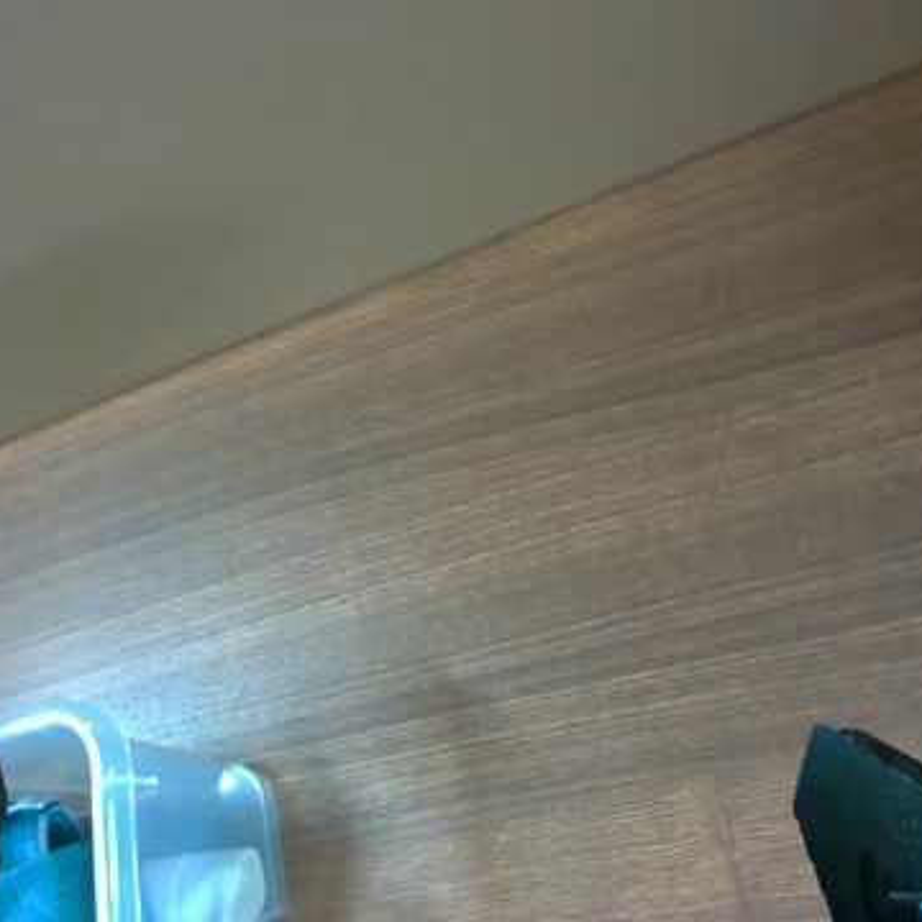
For the fingertips to be even with the container at pixel (162, 820), the arm must advance 14.5 cm.
To line the gripper up with the container at pixel (162, 820), it needs to move 9.4 cm left.
Pointing the TCP at the container at pixel (162, 820) means moving it in the image down.
